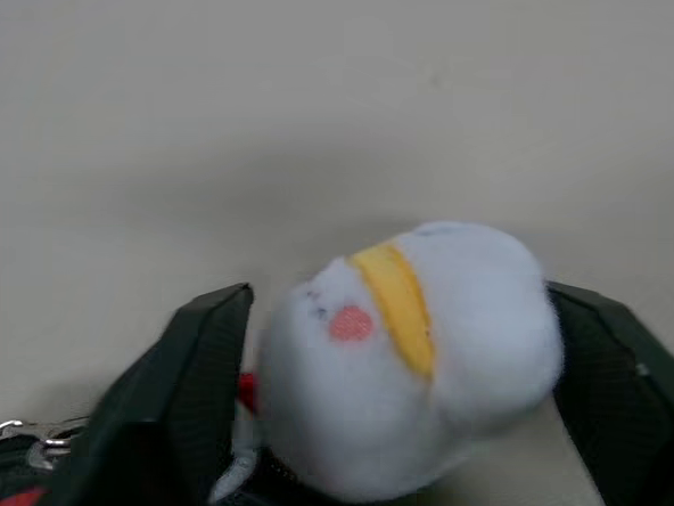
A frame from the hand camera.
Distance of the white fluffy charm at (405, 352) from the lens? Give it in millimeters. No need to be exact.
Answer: The camera is 76 millimeters from the white fluffy charm at (405, 352).
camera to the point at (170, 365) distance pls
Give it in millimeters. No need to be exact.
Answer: 66 millimeters.
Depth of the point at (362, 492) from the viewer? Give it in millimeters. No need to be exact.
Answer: 79 millimeters or so.
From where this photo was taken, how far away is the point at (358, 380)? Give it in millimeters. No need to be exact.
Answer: The point at (358, 380) sits about 76 millimeters away.
